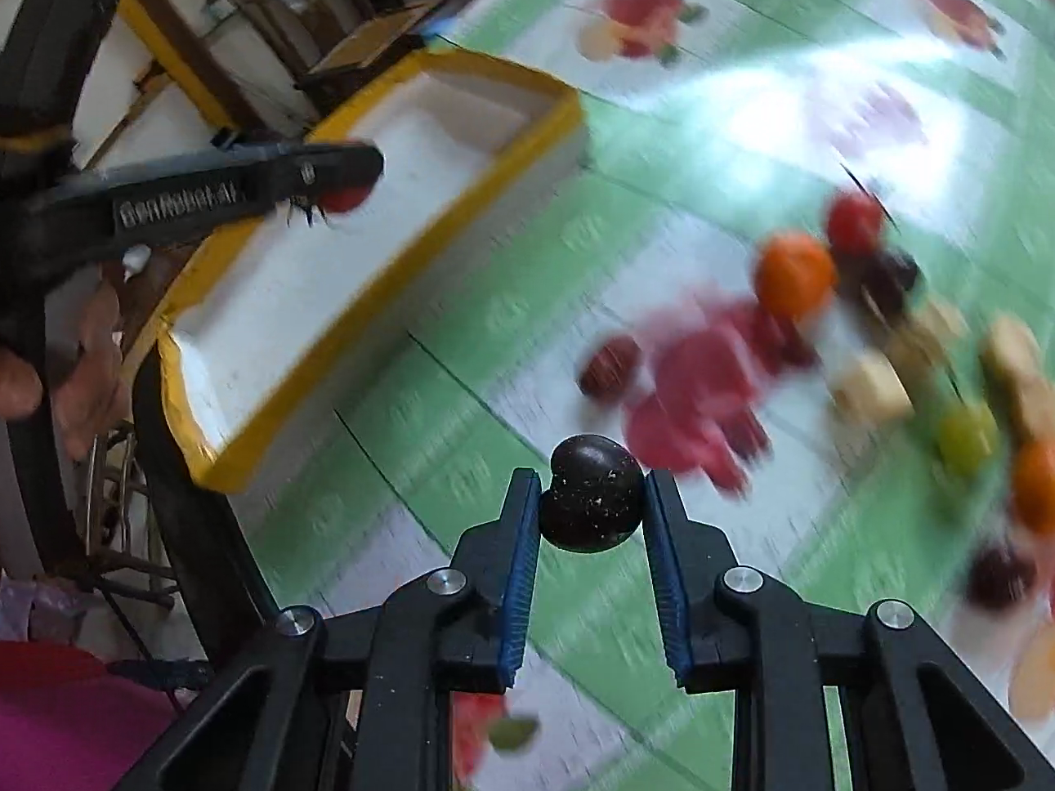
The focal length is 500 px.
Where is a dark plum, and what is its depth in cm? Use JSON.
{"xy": [592, 493], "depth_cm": 11.0}
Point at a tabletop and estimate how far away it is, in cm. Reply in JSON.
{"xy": [742, 47], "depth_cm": 29.3}
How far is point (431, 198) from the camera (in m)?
0.30
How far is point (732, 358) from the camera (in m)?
0.20
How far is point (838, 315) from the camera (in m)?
0.20
